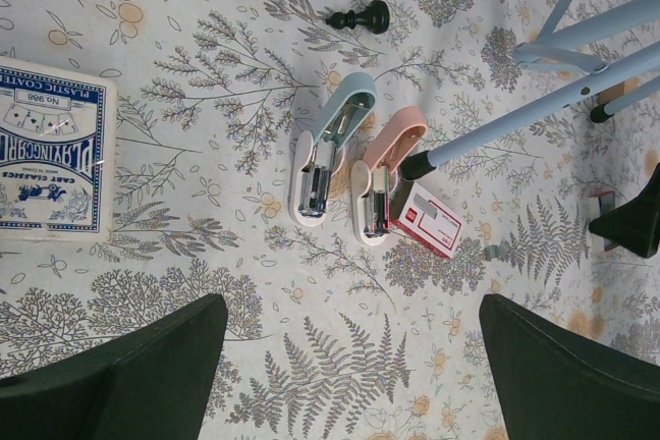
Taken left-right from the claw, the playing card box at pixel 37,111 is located sixteen centimetres to the left.
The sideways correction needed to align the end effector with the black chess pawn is one centimetre to the right.
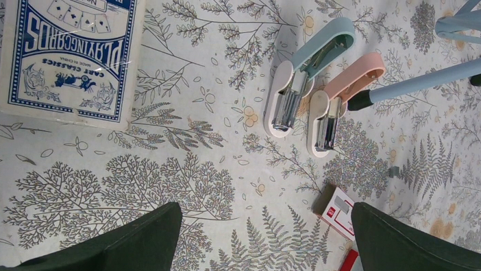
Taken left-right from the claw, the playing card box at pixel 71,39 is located eleven centimetres to the left.
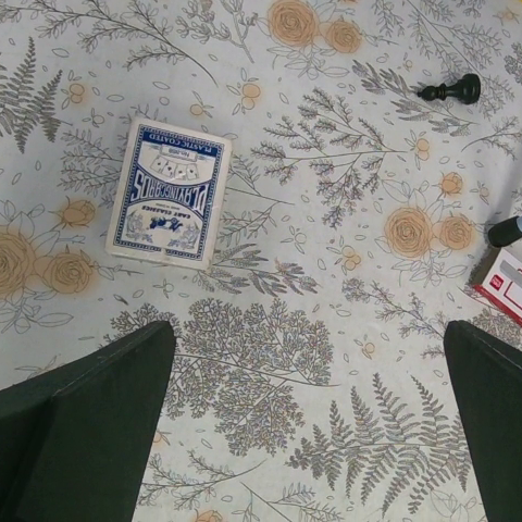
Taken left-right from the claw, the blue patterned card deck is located nine centimetres to the left.
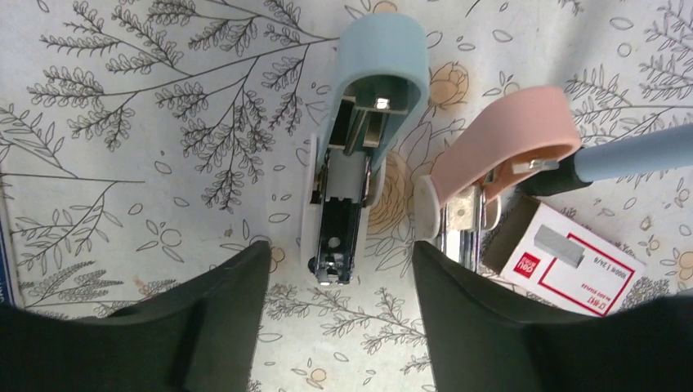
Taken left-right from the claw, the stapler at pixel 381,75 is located one centimetre to the right.
